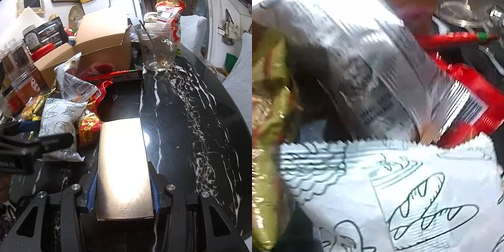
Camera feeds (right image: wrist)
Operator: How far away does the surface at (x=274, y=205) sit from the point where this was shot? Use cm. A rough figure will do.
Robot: 9 centimeters or so.
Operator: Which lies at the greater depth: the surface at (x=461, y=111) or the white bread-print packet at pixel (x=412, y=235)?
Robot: The surface at (x=461, y=111) sits farther back.
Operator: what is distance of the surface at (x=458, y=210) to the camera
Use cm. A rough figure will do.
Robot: About 9 centimeters.
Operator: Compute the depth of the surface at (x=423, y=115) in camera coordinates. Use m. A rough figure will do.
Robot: Looks like 0.12 meters.
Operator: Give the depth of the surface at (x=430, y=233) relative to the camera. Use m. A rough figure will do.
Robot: Close to 0.08 meters.
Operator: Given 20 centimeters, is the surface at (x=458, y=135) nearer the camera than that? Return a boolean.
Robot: True
